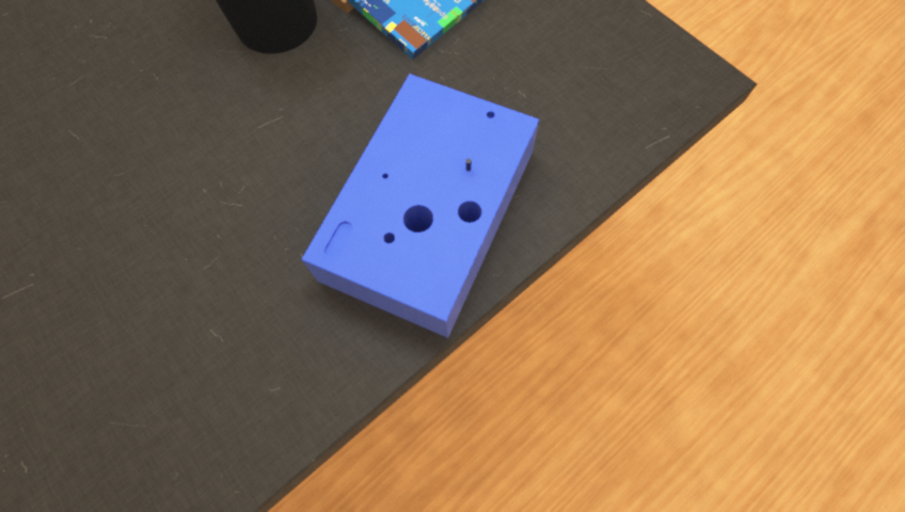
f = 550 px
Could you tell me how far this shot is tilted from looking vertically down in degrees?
22

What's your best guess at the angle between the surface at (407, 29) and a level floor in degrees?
8

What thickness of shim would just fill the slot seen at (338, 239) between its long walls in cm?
1.1

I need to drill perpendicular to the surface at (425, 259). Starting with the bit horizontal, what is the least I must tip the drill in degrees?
90

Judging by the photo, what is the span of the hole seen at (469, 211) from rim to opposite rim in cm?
1.8

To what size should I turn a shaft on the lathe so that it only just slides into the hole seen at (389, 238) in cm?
0.9

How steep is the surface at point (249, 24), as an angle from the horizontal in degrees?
87

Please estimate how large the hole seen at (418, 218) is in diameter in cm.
2.2

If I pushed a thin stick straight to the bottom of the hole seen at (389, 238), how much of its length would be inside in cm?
1.6

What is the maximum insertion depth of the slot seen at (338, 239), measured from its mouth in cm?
0.3

